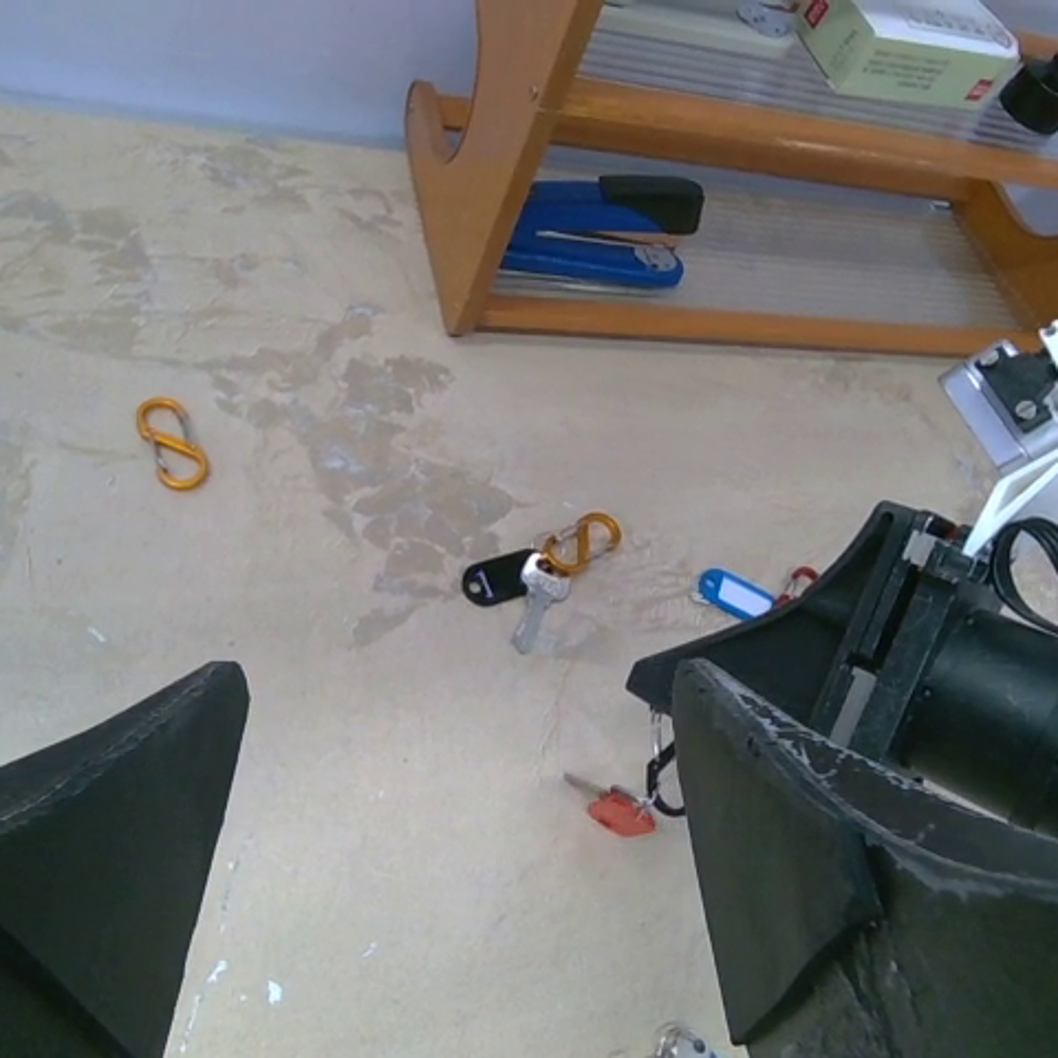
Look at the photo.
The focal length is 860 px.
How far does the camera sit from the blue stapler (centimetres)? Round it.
~51 cm
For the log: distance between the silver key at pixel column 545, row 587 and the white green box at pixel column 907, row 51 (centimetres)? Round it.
~33 cm
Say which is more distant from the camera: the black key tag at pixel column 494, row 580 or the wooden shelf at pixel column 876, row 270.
the wooden shelf
